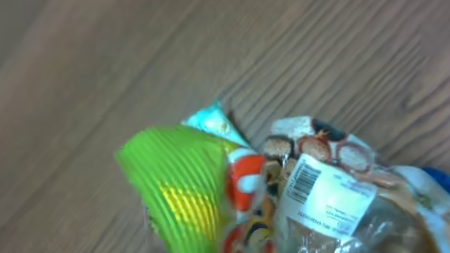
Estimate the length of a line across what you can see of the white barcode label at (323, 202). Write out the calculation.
Physical size ≈ 3.8 cm
Opposite edges: (311, 228), (340, 170)
Size in the image = √((340 − 311)² + (228 − 170)²) = 65 px
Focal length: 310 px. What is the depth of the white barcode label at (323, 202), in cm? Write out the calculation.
Depth = focal length × physical size / size in the image = 310 × 3.8 / 65 = 18.1 cm
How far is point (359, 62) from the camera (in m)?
0.26
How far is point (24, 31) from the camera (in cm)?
37.6
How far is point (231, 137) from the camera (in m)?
0.24
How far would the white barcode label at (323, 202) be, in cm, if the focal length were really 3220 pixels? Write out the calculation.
Depth = focal length × physical size / size in the image = 3220 × 3.8 / 65 = 188.2 cm
